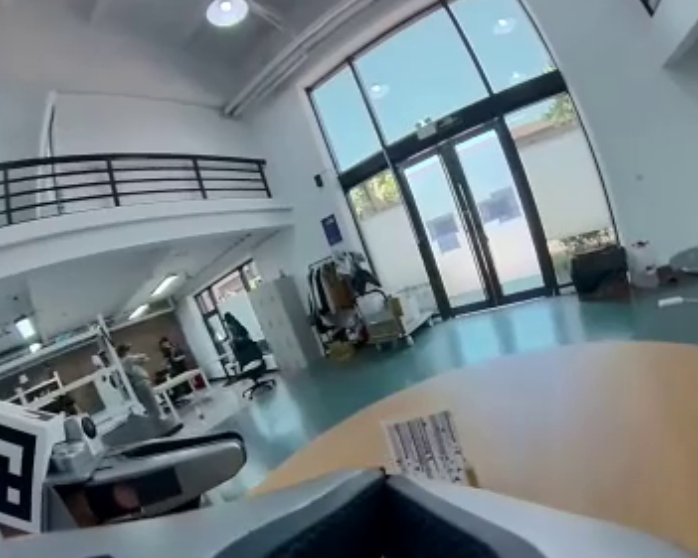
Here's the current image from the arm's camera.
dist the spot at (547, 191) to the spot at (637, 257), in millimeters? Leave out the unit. 1309
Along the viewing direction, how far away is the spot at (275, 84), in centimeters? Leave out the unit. 455.3
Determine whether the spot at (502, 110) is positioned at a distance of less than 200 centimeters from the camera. No
